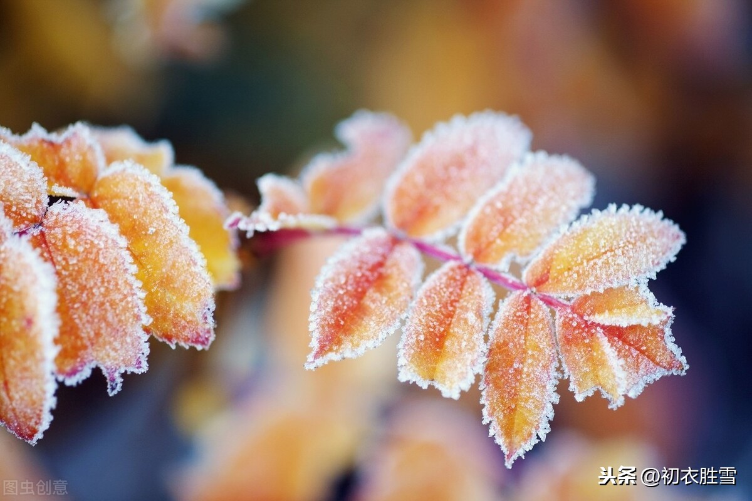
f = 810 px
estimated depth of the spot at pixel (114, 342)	3.6 inches
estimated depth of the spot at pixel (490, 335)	4.0 inches
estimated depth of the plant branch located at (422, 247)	4.5 inches
